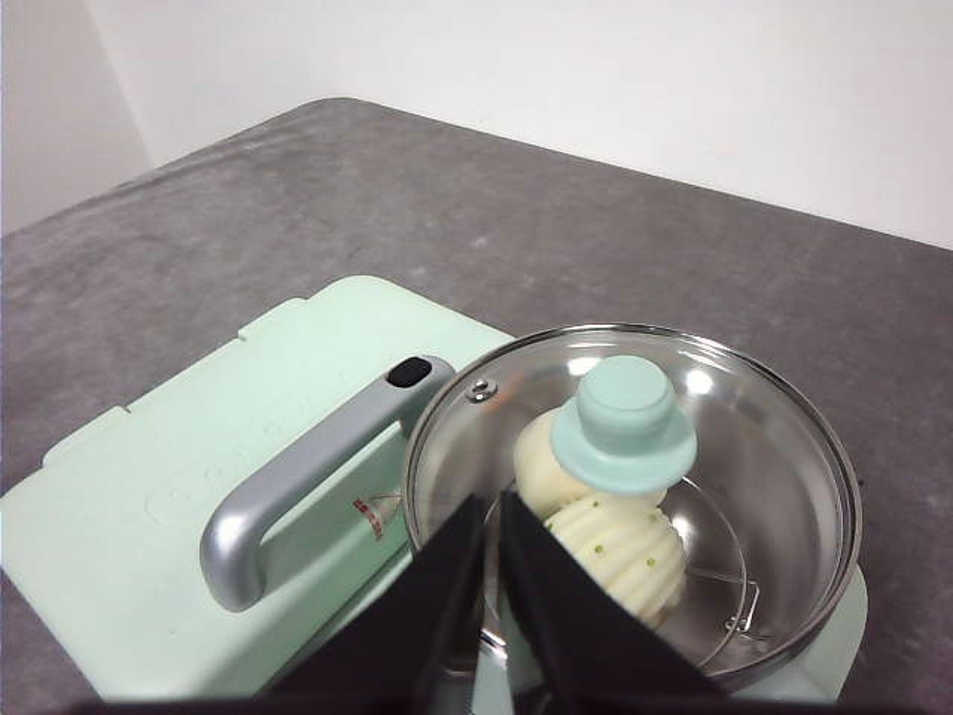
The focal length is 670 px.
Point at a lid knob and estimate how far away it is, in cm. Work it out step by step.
Location: (623, 438)
Edge pixels: (579, 386), (675, 482)
Span in the image = √((675 − 579)² + (482 − 386)²) = 136 px
Real span ≈ 4.3 cm
Distance = focal length × real span ÷ span in the image = 670 × 4.3 ÷ 136 = 21.2 cm
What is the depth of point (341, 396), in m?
0.361
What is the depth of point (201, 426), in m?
0.350
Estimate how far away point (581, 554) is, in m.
0.240
